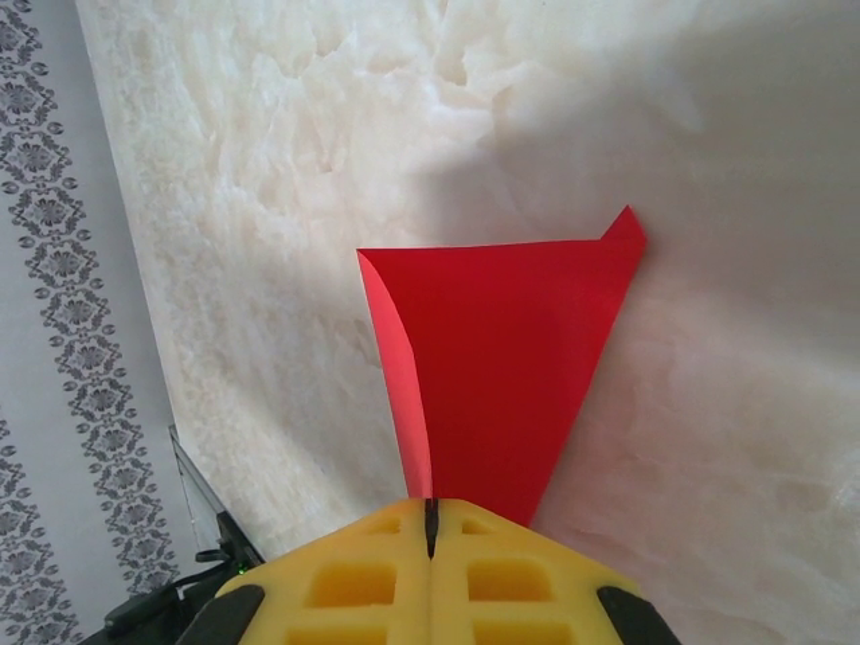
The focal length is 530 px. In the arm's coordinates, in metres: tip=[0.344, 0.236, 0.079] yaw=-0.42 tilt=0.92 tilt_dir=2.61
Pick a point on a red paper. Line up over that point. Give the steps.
Red paper: at (518, 350)
Going straight down, the gripper lands at: (645, 409)
Error right in the picture: about -0.016 m
Error up in the picture: about 0.019 m
Picture right, in the arm's axes = (cos(yaw), sin(yaw)) = (cos(-0.42), sin(-0.42)) = (0.913, -0.408)
Picture up, in the arm's axes = (-sin(yaw), cos(yaw)) = (0.408, 0.913)
Move = error right * picture right + error up * picture up = -0.016 * (0.913, -0.408) + 0.019 * (0.408, 0.913) = (-0.007, 0.024) m
Goal = tip + move = (0.344, 0.236) + (-0.007, 0.024) = (0.337, 0.260) m
Length of the move = sqrt((-0.007)^2 + 0.024^2) = 0.025 m
Already lined up (within 0.02 m)? 0.025 >= 0.02, so no
